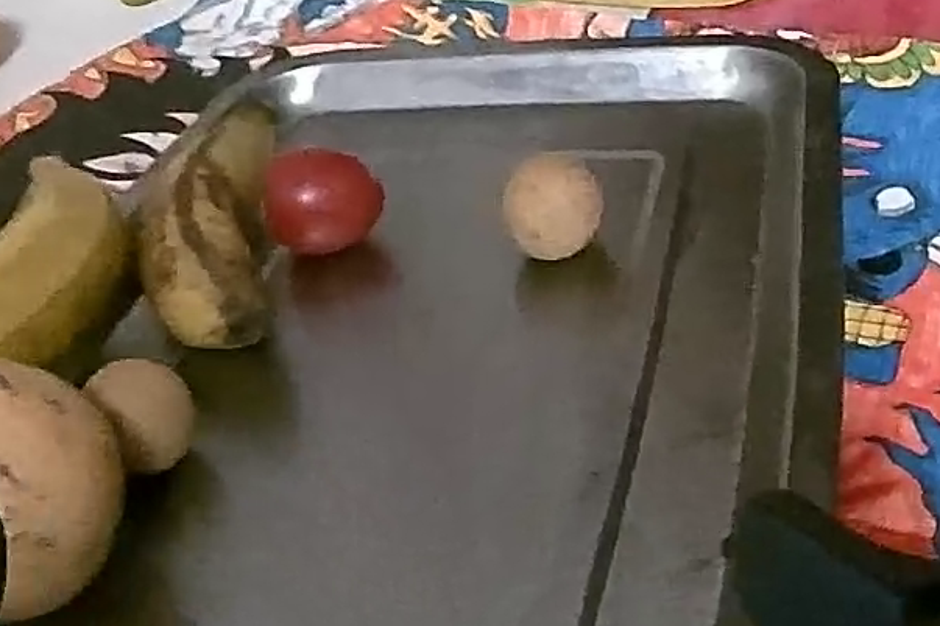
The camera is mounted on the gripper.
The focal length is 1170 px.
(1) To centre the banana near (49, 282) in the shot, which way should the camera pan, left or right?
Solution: Left
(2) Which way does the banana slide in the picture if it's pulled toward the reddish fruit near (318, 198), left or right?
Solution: Right
